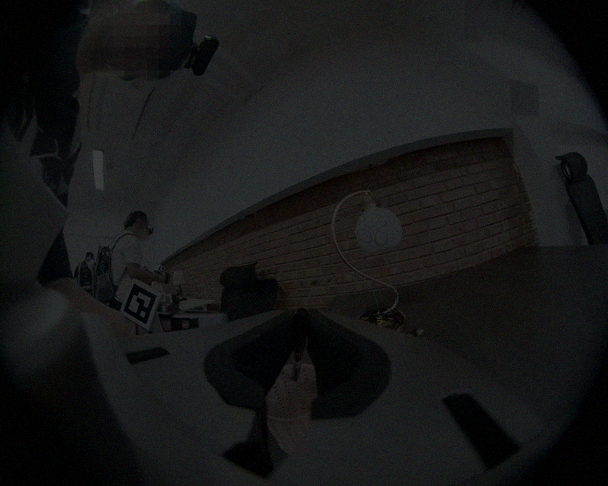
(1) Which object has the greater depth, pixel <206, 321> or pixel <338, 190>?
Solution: pixel <338, 190>
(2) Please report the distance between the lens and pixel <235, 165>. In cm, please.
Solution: around 111.3 cm
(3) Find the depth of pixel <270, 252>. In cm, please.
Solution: around 103.7 cm
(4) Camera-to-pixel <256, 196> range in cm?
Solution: around 95.8 cm
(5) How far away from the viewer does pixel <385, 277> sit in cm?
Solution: around 68.5 cm
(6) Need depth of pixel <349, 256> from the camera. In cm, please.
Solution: around 78.1 cm
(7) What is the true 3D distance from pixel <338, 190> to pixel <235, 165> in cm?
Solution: around 93.4 cm
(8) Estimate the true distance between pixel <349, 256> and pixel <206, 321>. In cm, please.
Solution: around 71.5 cm
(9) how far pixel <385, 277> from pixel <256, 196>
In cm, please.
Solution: around 95.7 cm
